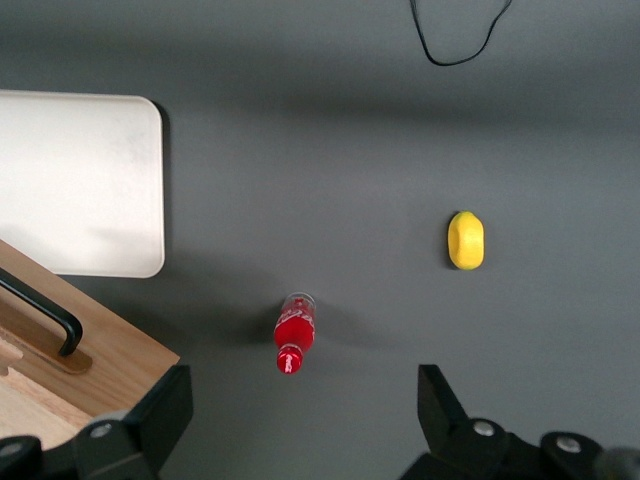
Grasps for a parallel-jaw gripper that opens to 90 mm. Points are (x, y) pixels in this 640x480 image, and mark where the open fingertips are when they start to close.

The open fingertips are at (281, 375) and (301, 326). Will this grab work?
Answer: Yes

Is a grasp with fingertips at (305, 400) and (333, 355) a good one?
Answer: No

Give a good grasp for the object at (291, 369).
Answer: [[270, 348], [312, 355]]

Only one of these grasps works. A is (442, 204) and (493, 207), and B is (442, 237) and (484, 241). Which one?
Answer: B

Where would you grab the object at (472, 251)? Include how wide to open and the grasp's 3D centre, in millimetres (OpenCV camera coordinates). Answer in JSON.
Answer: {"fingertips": [[438, 239], [488, 243]], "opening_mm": 77, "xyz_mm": [207, 1, 574]}

